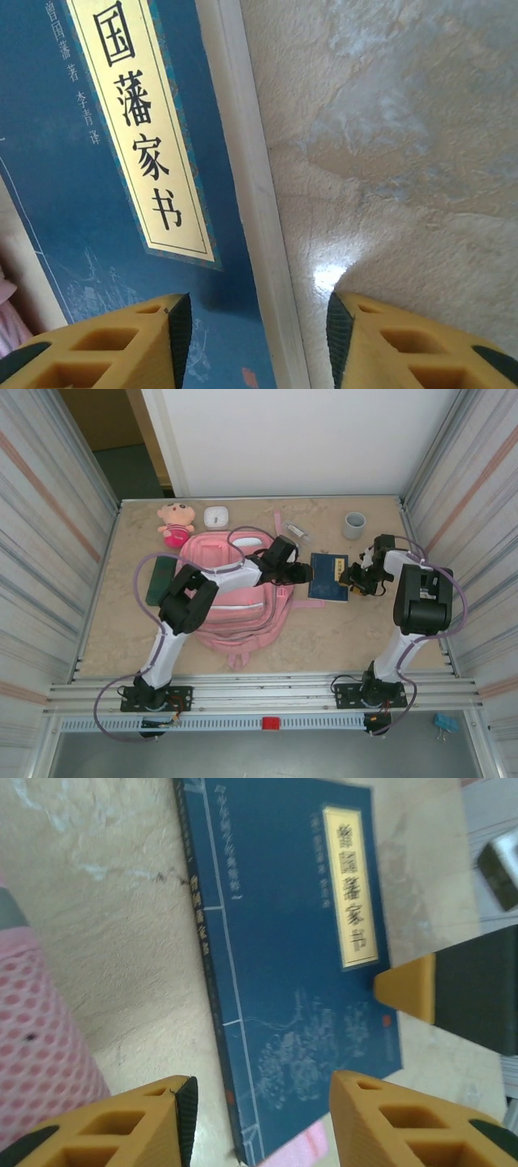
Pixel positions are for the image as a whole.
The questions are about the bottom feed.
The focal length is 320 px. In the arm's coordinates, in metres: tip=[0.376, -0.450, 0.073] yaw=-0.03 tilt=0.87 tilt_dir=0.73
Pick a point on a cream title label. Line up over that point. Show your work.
Cream title label: pixel (349, 900)
Where the gripper would land: (181, 1062)
Gap right in the picture ≈ 0.095 m
Gap up in the picture ≈ 0.085 m
Picture right, in the arm's axes = (cos(yaw), sin(yaw)) = (cos(-0.03), sin(-0.03)) = (1.000, -0.030)
Picture up, in the arm's axes = (-sin(yaw), cos(yaw)) = (0.030, 1.000)
Move = gap right × picture right + gap up × picture up = 0.095 × (1.000, -0.030) + 0.085 × (0.030, 1.000) = (0.098, 0.082) m
New position = tip + move = (0.376, -0.450) + (0.098, 0.082) = (0.474, -0.368) m
Length of the move = √(0.098² + 0.082²) = 0.128 m
Lined up already (within 0.02 m)? 0.128 ≥ 0.02, so no
